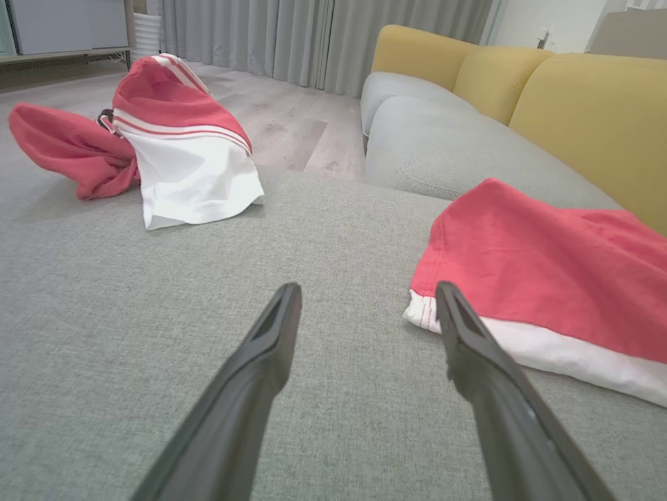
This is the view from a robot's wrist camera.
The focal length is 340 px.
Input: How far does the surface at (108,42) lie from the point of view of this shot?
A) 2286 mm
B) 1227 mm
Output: A)
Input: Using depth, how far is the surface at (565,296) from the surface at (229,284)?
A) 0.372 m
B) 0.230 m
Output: B)
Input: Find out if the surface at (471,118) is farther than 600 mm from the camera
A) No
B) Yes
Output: B)
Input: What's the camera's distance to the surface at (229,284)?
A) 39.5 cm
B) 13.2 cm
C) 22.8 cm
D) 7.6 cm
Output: C)
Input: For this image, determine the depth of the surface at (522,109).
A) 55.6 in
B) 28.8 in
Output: A)
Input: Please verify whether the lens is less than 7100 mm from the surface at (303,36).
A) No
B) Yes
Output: B)
